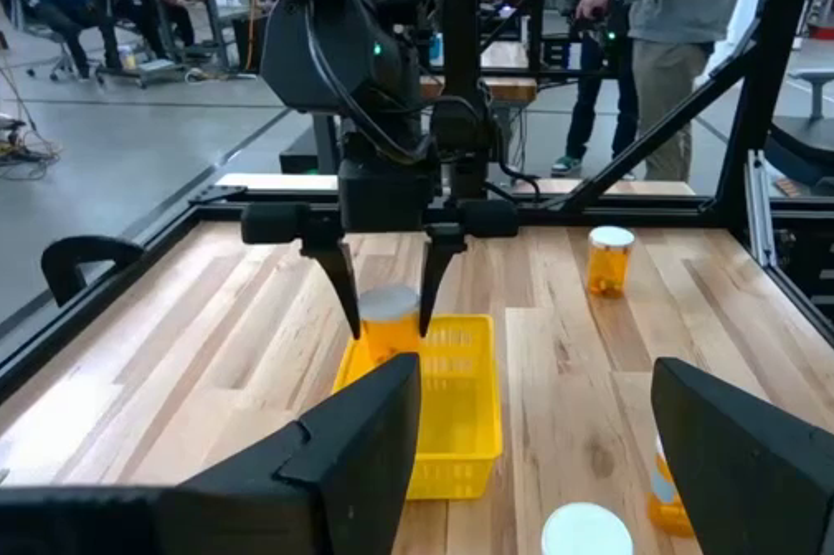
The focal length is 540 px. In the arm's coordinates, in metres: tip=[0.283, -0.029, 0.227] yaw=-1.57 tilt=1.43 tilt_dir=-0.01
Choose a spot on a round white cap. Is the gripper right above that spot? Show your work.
Round white cap: pixel (585, 542)
Going straight down, the gripper lands: below the picture
Error right in the picture ≈ 0.037 m
Error up in the picture ≈ 0.088 m
Picture right, in the arm's axes = (cos(yaw), sin(yaw)) = (cos(-1.57), sin(-1.57)) = (0.001, -1.000)
Picture up, in the arm's axes = (-sin(yaw), cos(yaw)) = (1.000, 0.001)
Move = error right * picture right + error up * picture up = 0.037 * (0.001, -1.000) + 0.088 * (1.000, 0.001) = (0.088, -0.037) m
Goal = tip + move = (0.283, -0.029) + (0.088, -0.037) = (0.371, -0.066) m
Length of the move = sqrt(0.088^2 + (-0.037)^2) = 0.095 m
Lined up (within 0.02 m)? 0.095 >= 0.02, so no
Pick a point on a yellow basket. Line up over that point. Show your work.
Yellow basket: pixel (461, 428)
Going straight down, the gripper lands: below the picture
Error right in the picture ≈ -0.033 m
Error up in the picture ≈ 0.228 m
Picture right, in the arm's axes = (cos(yaw), sin(yaw)) = (cos(-1.57), sin(-1.57)) = (0.001, -1.000)
Picture up, in the arm's axes = (-sin(yaw), cos(yaw)) = (1.000, 0.001)
Move = error right * picture right + error up * picture up = -0.033 * (0.001, -1.000) + 0.228 * (1.000, 0.001) = (0.228, 0.033) m
Goal = tip + move = (0.283, -0.029) + (0.228, 0.033) = (0.511, 0.004) m
Length of the move = sqrt(0.228^2 + 0.033^2) = 0.230 m
Already lined up (within 0.02 m)? 0.230 >= 0.02, so no
